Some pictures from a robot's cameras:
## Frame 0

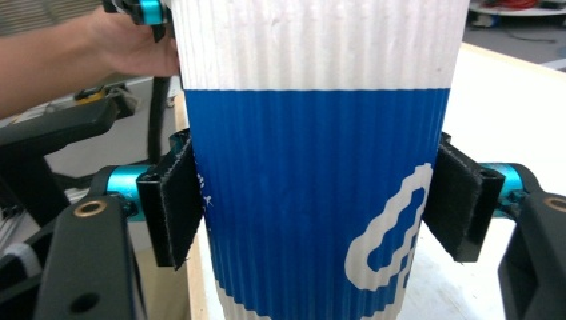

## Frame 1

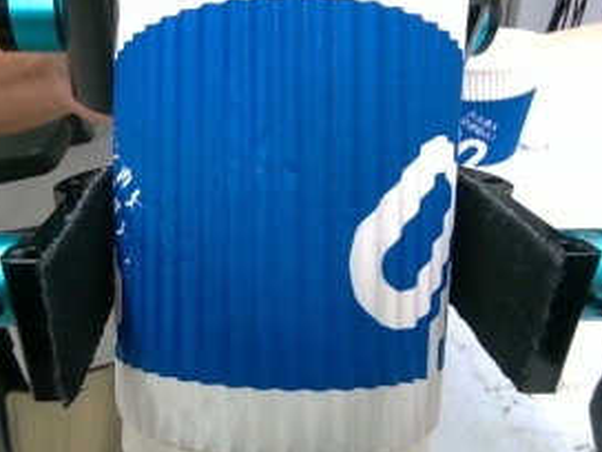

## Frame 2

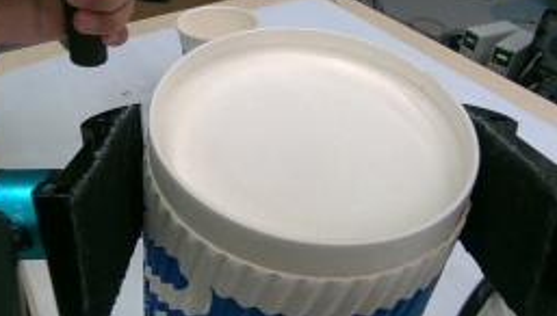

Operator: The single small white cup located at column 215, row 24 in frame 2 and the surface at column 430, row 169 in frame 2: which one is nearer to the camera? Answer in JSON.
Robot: {"answer": "surface at column 430, row 169 in frame 2"}
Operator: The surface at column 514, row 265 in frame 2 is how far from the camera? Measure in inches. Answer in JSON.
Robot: {"answer_in": 3.3}
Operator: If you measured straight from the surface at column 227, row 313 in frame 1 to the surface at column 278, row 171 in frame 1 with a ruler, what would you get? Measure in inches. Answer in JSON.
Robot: {"answer_in": 0.9}
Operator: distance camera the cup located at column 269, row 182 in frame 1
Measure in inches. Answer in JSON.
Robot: {"answer_in": 2.9}
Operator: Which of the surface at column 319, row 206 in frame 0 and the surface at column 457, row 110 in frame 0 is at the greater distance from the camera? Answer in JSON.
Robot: {"answer": "surface at column 457, row 110 in frame 0"}
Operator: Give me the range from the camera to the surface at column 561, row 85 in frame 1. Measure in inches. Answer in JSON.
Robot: {"answer_in": 19.2}
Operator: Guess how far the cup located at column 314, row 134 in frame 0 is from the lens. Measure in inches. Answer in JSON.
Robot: {"answer_in": 2.4}
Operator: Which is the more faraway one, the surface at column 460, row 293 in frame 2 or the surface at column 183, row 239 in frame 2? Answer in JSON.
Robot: {"answer": "surface at column 460, row 293 in frame 2"}
